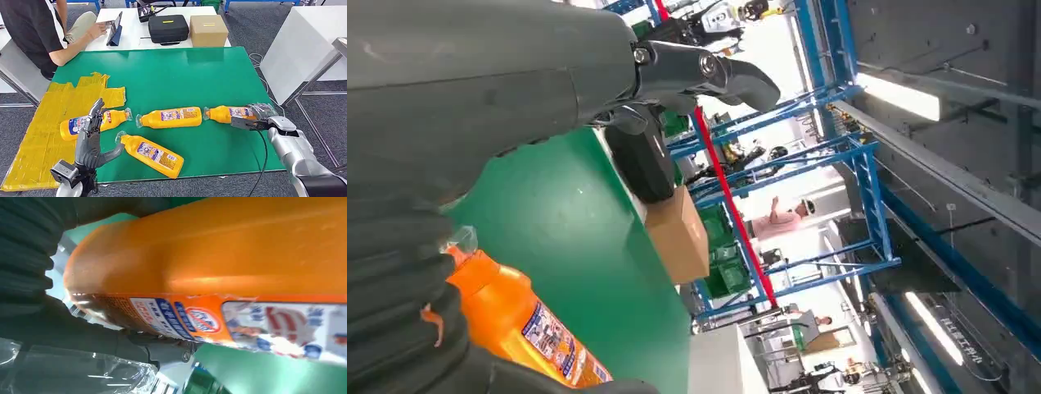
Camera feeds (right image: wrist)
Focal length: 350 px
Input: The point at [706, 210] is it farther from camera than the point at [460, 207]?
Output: yes
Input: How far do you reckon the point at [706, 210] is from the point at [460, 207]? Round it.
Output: 243 cm
